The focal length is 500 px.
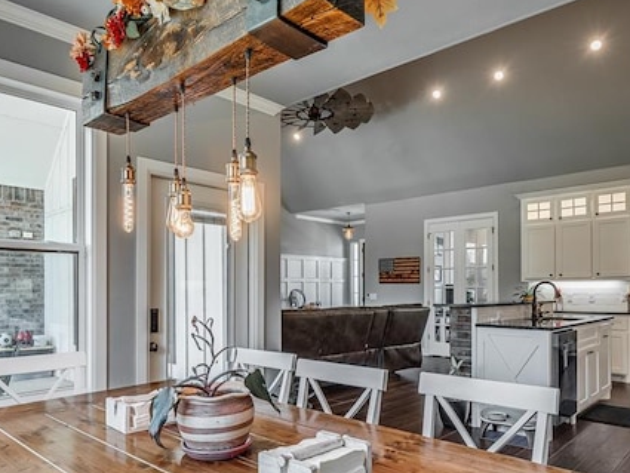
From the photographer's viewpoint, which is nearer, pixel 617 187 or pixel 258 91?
pixel 258 91

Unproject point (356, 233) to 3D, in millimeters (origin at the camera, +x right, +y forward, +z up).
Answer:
(1088, 13130, 42)

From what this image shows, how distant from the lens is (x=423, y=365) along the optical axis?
301 inches

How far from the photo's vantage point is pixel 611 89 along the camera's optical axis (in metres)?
6.56

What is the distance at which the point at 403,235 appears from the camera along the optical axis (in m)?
9.64

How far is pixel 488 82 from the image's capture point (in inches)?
284

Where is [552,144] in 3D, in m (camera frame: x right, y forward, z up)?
(3.49, 7.48, 1.33)

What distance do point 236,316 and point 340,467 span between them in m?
2.76

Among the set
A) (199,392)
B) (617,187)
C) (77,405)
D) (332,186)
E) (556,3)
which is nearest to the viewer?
(199,392)

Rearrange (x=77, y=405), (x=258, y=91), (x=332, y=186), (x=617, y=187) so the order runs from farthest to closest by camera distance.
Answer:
(x=332, y=186) → (x=617, y=187) → (x=258, y=91) → (x=77, y=405)

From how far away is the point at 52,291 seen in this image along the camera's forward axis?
294 cm

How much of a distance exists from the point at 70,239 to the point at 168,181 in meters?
0.75

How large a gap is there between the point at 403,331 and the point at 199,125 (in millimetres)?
3944

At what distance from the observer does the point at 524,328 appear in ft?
13.4

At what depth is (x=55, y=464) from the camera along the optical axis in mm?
1380

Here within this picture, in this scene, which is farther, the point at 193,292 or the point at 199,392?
the point at 193,292

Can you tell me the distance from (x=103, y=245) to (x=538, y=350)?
11.0 ft

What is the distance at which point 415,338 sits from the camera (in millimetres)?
6684

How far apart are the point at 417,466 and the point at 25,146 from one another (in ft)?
9.14

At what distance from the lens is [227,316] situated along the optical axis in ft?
12.4

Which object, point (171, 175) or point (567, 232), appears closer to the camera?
point (171, 175)

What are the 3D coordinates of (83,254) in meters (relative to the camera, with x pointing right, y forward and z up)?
(-1.40, 3.01, -0.12)

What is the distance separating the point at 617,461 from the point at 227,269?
3149mm
